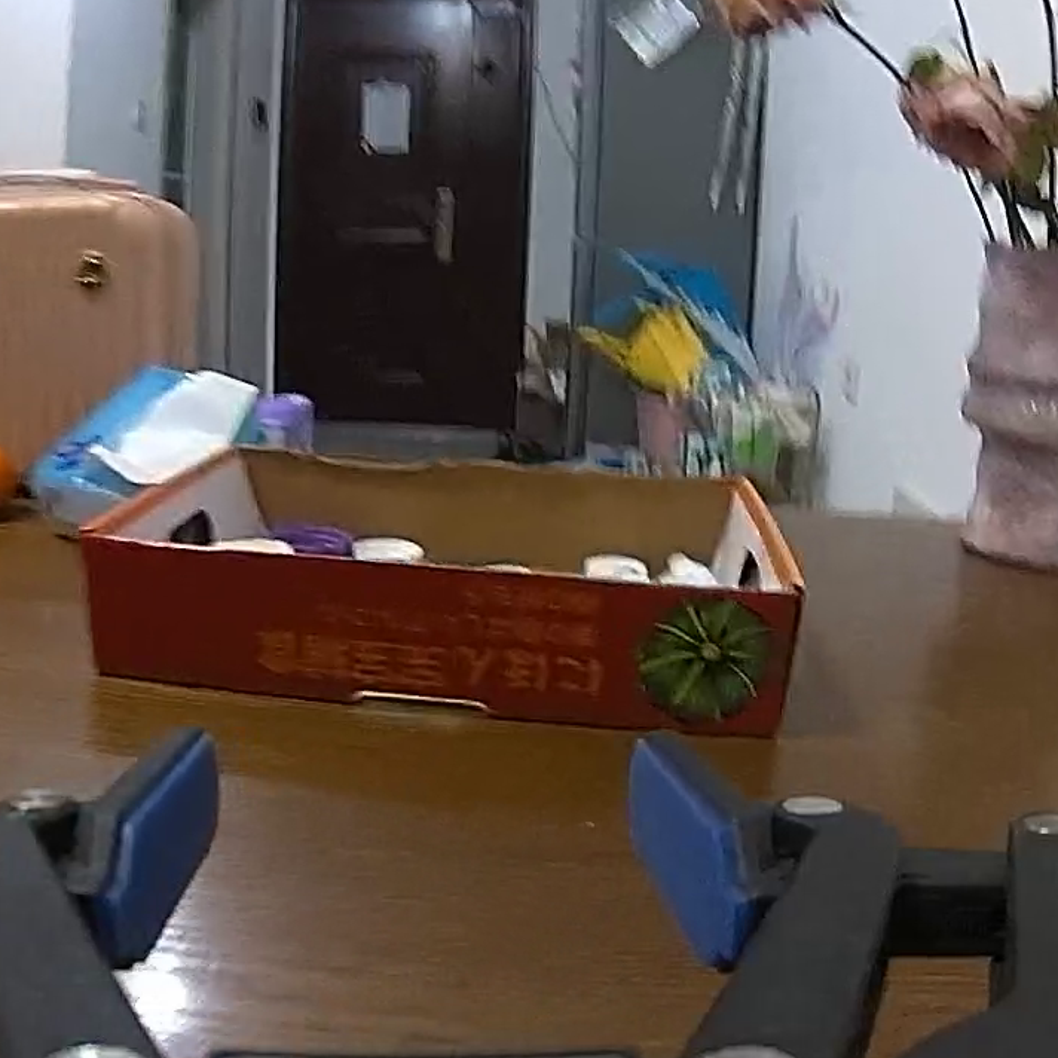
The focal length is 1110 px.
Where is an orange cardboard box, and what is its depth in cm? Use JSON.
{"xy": [552, 642], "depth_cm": 47.4}
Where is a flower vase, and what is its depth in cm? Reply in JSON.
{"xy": [1055, 314], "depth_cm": 69.9}
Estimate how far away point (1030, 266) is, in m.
0.707
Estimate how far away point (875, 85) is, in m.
1.943
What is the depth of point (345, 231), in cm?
512.3
